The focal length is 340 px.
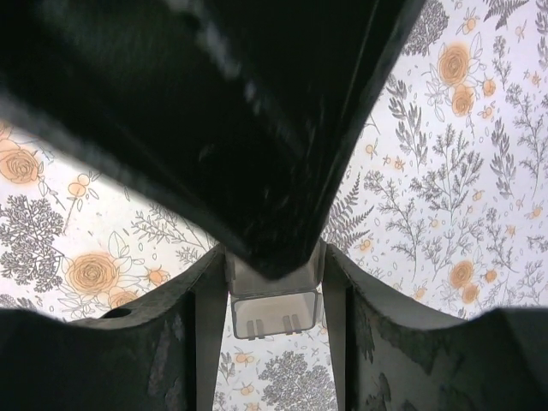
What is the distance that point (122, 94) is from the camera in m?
0.048

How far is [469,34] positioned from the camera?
347 millimetres

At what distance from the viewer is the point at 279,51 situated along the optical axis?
0.051m

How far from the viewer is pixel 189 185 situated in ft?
0.198

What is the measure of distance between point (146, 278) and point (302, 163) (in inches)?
11.40

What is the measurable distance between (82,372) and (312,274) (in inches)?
4.06

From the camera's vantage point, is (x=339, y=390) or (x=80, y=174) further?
(x=80, y=174)

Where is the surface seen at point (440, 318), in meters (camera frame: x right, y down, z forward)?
(0.034, 0.023, 0.069)

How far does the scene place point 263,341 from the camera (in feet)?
1.227

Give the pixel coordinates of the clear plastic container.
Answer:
(274, 312)

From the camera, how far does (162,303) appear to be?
0.082m

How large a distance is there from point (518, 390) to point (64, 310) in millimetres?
350

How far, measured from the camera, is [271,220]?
0.234 feet

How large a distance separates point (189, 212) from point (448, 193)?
402 millimetres

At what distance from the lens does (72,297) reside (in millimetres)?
297

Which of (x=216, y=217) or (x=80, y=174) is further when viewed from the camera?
(x=80, y=174)

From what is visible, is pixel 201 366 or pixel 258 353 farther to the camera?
pixel 258 353

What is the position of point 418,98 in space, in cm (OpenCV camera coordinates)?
(14.8, -11.6, 35.0)
